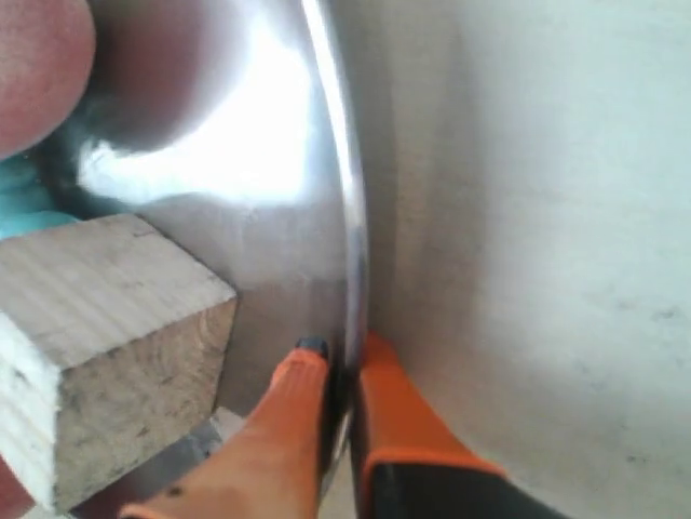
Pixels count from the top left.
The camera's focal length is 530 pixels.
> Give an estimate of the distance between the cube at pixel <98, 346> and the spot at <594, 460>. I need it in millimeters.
Straight line: 97 mm.
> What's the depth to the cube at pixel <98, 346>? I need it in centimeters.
It's 10 cm away.
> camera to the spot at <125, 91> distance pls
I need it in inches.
The spot at <125, 91> sits about 5 in away.
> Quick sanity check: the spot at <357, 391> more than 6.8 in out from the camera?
no
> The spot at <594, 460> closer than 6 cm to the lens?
no
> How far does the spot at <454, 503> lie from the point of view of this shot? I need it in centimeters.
Roughly 6 cm from the viewpoint.
